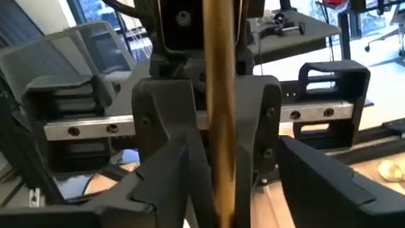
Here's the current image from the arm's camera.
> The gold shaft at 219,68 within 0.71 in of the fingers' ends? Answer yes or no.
No.
